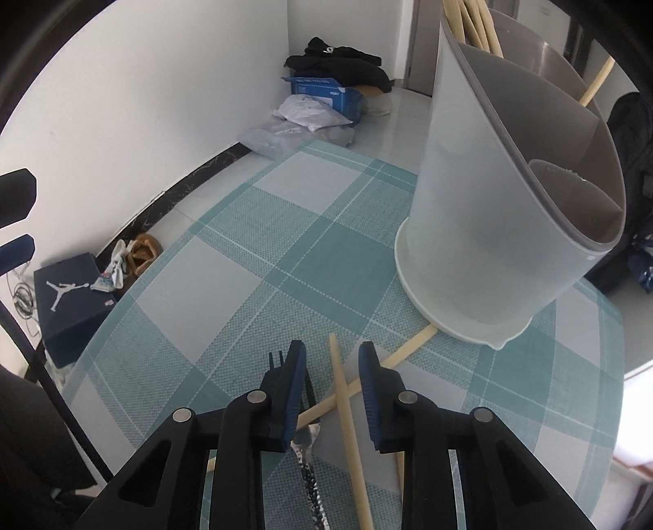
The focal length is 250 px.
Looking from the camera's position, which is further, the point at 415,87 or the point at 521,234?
the point at 415,87

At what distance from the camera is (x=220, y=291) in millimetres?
151

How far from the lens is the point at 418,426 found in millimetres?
58

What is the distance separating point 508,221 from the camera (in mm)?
69

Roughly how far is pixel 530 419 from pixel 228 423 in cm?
17.1

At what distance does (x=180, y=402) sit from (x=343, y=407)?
0.09 meters

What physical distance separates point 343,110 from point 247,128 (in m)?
0.44

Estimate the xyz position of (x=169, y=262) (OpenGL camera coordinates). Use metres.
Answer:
(-0.123, 0.016, -0.160)

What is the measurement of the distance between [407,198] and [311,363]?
0.16 m

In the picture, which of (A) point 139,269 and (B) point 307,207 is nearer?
(B) point 307,207

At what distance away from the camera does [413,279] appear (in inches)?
5.41

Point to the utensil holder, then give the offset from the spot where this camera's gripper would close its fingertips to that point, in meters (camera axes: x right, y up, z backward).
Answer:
(502, 228), offset (0.058, 0.056, 0.056)

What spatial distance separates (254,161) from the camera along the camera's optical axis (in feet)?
3.08

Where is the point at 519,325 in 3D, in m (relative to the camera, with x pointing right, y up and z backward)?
(0.113, -0.025, -0.121)

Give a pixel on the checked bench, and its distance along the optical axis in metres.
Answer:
[285,252], 0.169 metres

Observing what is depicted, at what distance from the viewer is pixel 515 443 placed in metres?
0.04

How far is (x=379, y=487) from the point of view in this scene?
94 millimetres

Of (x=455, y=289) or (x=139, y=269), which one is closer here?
(x=455, y=289)

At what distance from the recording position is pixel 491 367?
129 millimetres

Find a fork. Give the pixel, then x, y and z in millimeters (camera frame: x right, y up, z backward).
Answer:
(304,440), at (-15, -78, -107)
